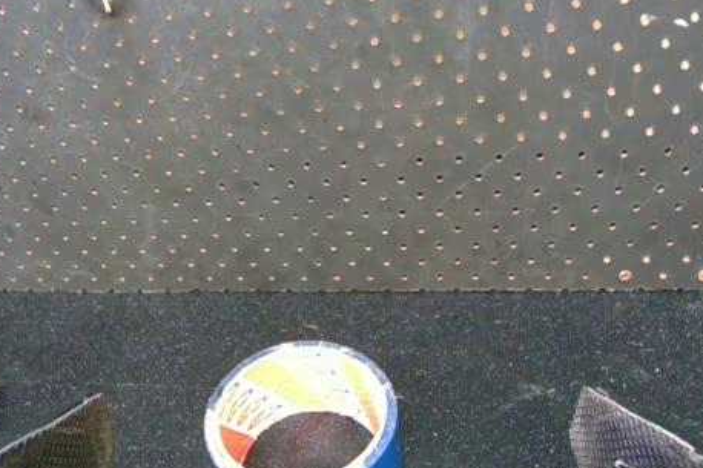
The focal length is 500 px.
Quick one: left or right to line the gripper up with the pegboard at pixel (487, 125)? Answer in JSON. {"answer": "right"}
After the gripper moves 10 centimetres in its pointing direction, are the fingertips short of the point level with the pegboard at pixel (487, 125)? Answer in JSON. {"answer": true}
